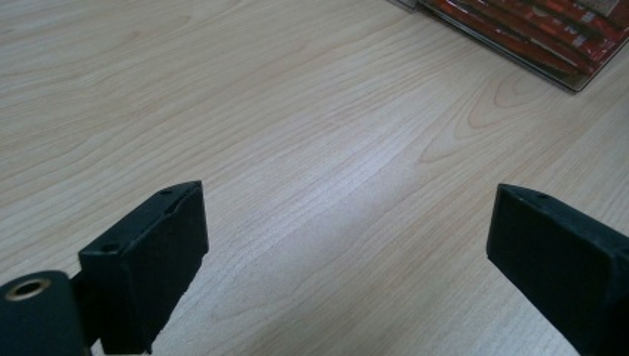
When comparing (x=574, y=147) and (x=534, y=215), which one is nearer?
(x=534, y=215)

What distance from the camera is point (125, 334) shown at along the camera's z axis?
63 millimetres

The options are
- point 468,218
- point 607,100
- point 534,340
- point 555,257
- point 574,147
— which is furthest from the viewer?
point 607,100

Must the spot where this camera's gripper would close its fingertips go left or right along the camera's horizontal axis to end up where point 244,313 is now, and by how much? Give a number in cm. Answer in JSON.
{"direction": "left", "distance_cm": 3.8}

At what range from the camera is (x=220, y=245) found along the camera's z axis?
0.147 m

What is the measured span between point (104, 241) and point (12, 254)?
0.124 meters

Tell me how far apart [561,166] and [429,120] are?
76mm

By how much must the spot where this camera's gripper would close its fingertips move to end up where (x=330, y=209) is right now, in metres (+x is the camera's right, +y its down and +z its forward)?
(-0.002, 0.008, 0.046)

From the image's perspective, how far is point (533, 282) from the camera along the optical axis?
0.247 feet

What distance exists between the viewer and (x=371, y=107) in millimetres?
203

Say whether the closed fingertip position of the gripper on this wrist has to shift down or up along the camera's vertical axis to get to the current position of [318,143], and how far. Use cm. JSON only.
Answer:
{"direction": "up", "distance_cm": 2.8}

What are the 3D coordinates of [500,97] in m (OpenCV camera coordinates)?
(0.123, -0.054, 0.212)

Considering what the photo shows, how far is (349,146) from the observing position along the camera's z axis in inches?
7.24

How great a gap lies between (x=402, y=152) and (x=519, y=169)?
64 millimetres

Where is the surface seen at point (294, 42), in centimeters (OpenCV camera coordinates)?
(-1.5, -10.3, 24.4)

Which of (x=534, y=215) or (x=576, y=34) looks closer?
(x=534, y=215)

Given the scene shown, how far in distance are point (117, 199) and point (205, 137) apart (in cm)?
5.5

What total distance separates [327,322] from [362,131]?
4.27 inches

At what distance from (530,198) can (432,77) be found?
0.164 meters

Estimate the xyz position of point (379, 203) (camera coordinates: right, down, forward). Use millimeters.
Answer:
(32, 13, 162)

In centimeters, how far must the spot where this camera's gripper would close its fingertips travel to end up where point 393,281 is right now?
5.1

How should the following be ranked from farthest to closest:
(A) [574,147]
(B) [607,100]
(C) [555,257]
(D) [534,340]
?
(B) [607,100]
(A) [574,147]
(D) [534,340]
(C) [555,257]

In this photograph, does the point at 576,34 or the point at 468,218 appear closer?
the point at 468,218

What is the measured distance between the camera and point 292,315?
13.0 cm

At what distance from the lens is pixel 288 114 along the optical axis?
7.79 inches

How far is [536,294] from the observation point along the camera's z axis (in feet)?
0.244

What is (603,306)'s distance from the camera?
0.060 metres
